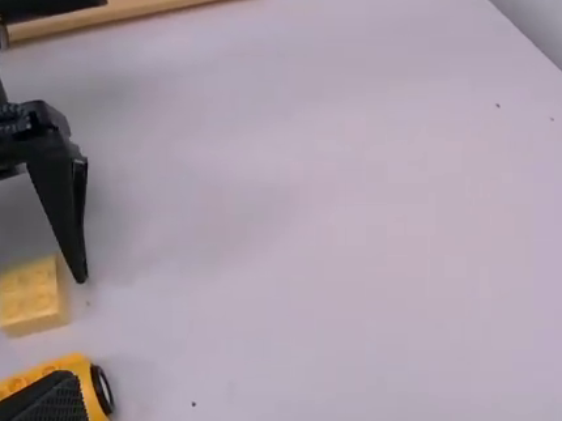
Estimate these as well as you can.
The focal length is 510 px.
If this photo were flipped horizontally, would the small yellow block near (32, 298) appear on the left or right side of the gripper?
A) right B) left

A)

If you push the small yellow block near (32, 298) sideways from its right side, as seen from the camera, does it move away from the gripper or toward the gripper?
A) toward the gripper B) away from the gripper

B)

